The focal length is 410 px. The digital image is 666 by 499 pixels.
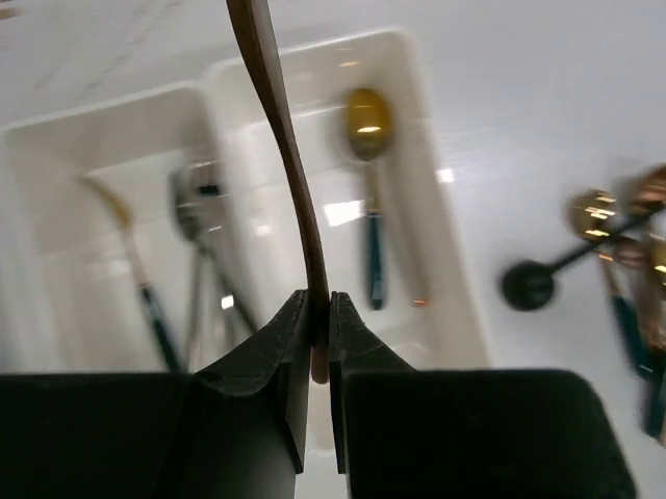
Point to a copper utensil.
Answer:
(280, 135)

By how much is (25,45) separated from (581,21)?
0.496 metres

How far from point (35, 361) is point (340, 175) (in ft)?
1.009

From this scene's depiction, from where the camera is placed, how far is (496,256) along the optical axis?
14.67 inches

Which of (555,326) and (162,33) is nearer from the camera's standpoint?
(162,33)

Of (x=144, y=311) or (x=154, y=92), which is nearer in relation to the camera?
(x=154, y=92)

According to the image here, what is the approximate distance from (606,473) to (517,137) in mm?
395

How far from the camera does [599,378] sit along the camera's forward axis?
0.381m

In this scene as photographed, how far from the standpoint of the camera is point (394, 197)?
359 mm

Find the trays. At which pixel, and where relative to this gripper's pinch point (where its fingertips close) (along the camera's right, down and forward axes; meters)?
(447, 224), offset (0.084, -0.038, 0.133)

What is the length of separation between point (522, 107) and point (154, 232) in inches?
13.76

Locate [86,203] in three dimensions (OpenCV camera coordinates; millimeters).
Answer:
(-208, -44, 337)

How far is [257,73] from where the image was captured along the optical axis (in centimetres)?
9.1

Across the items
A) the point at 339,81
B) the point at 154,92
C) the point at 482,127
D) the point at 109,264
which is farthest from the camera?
the point at 482,127

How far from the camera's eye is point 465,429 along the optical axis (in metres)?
0.030

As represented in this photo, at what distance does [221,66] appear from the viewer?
263 millimetres

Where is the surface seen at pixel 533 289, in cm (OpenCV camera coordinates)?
(17.2, 3.0, 35.3)

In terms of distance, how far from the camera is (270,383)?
0.067 m

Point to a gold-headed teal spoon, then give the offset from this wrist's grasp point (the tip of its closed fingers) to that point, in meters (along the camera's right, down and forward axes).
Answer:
[366,129], offset (0.030, -0.117, 0.174)

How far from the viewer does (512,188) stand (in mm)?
373
